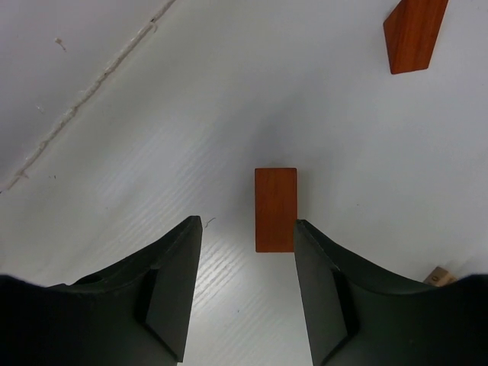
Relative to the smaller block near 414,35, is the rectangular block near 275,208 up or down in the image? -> down
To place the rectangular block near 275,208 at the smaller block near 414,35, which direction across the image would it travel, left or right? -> right
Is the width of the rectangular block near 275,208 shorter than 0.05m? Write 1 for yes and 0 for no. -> 1
